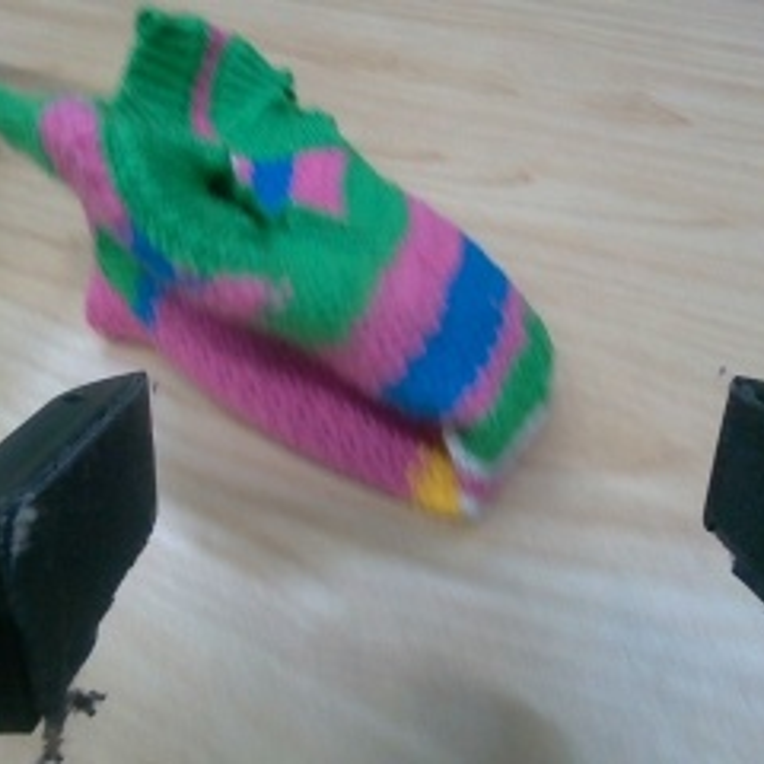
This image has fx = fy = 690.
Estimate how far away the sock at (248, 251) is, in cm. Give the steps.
True span ≈ 11.2 cm
Edge pixels: (80, 99), (497, 478)
Span in the image = √((497 − 80)² + (478 − 99)²) = 563 px
Depth = focal length × true span ÷ span in the image = 690 × 11.2 ÷ 563 = 13.7 cm
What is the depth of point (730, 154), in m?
0.252
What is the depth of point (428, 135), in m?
0.261
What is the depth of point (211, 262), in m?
0.129
